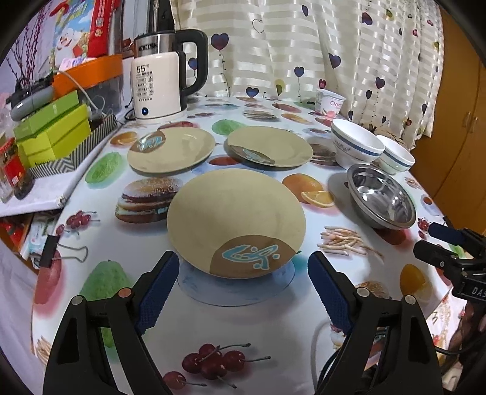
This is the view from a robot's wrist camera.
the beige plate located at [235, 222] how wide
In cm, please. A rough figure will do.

15 centimeters.

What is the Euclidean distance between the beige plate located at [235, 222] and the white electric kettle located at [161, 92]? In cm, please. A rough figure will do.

36 centimeters.

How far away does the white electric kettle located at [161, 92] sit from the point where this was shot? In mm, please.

346 millimeters.

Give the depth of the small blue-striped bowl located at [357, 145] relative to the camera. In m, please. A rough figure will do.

0.24 meters.

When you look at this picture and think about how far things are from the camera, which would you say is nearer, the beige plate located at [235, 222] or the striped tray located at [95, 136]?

The beige plate.

